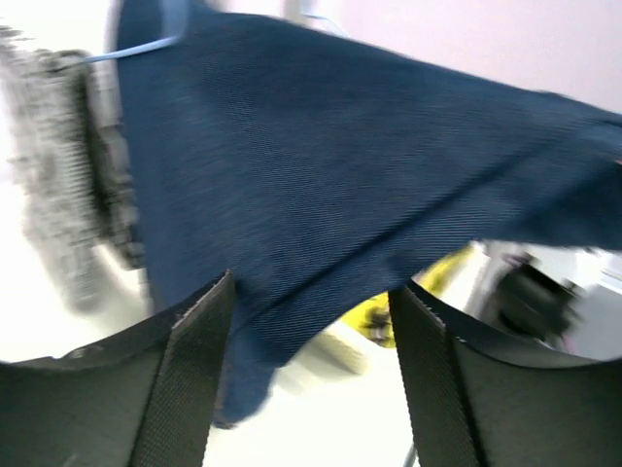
depth from camera for pixel 163,337
Measure in inches. Just the number. 3.4
depth from camera for pixel 29,254
Measure in inches. Just the number. 20.3
depth from camera for pixel 441,156
Measure in inches. Just the number. 4.8
depth from camera for pixel 174,246
Measure in inches. Just the number. 7.3
depth from camera for pixel 128,359
Measure in inches. Just the number. 2.8
depth from camera for pixel 538,267
Measure in inches. Just the number. 15.6
What's the spatial distance between pixel 163,337 and pixel 538,267, in inches? Just the number. 16.3
how far is it pixel 128,359 to pixel 174,246
Measure in inches. Just the number. 4.7
